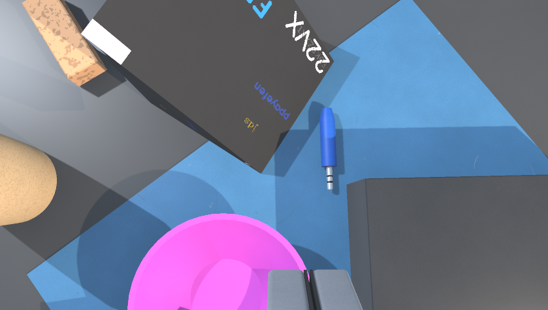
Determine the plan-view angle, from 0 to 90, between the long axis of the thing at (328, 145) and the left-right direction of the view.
around 89°
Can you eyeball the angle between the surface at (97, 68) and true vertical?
around 0°
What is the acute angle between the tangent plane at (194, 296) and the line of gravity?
around 90°
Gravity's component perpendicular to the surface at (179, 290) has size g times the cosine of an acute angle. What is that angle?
around 49°
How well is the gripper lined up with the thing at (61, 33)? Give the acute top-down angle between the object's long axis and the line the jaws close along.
around 57°
